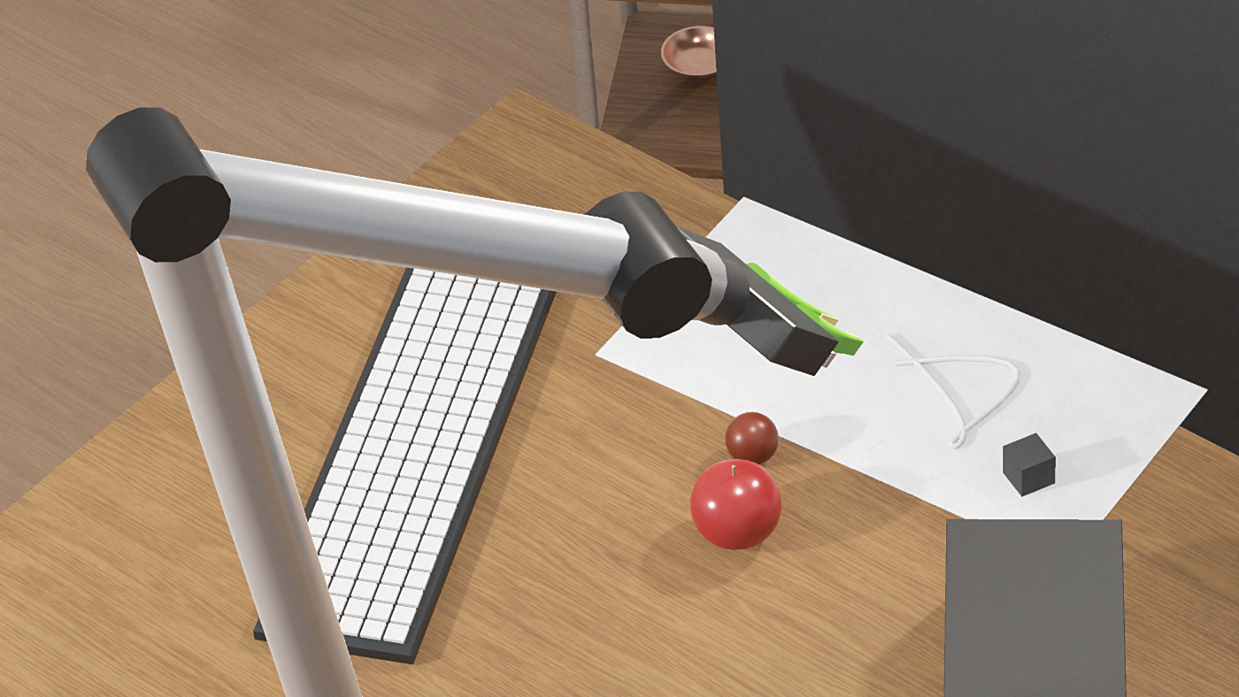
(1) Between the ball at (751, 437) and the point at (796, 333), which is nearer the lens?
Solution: the point at (796, 333)
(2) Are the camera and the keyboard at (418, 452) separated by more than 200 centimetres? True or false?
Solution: true
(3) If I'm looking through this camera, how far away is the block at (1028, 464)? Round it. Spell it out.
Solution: three hundred forty-nine centimetres
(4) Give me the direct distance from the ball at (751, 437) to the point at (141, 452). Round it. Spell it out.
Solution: fifty centimetres
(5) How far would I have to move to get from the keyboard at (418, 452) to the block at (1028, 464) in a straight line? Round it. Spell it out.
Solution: forty-nine centimetres
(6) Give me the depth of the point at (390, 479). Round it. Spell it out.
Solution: three hundred fifty-four centimetres
